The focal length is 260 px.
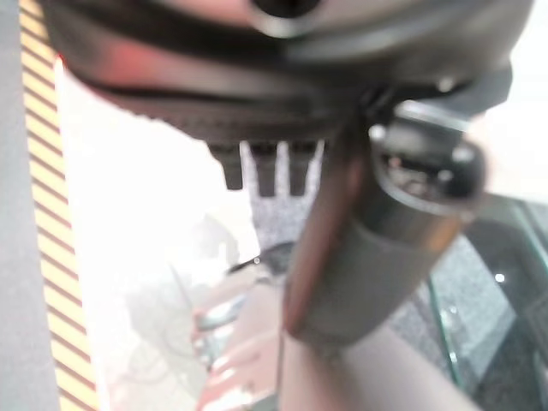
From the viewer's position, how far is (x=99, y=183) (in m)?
0.588

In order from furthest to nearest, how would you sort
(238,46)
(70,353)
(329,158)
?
(70,353) → (329,158) → (238,46)

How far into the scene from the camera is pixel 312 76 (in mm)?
43

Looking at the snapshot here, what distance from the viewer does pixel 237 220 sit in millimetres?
612

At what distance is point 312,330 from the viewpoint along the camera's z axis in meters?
0.081

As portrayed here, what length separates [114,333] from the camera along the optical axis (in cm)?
55.6

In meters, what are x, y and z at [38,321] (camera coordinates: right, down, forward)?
(-0.534, 0.227, 0.539)

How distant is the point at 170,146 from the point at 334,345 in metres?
0.640

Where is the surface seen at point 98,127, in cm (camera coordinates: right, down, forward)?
(-44.4, -20.6, 60.1)

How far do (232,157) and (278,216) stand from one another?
506 millimetres

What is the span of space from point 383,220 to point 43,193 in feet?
2.539

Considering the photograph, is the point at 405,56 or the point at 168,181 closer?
the point at 405,56

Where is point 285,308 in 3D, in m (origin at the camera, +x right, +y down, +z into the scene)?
(-0.001, 0.032, 0.090)

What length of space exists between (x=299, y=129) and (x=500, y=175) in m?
0.323

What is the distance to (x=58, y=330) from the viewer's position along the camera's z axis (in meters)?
0.543

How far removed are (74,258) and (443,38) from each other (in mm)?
730

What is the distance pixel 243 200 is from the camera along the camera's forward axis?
619mm

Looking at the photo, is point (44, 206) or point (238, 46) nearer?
point (238, 46)

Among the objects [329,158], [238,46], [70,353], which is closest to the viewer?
[238,46]

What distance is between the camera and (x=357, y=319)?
7.2 cm

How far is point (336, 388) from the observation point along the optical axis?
0.272 ft

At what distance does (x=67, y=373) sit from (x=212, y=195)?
485 millimetres

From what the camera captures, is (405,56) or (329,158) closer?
(405,56)
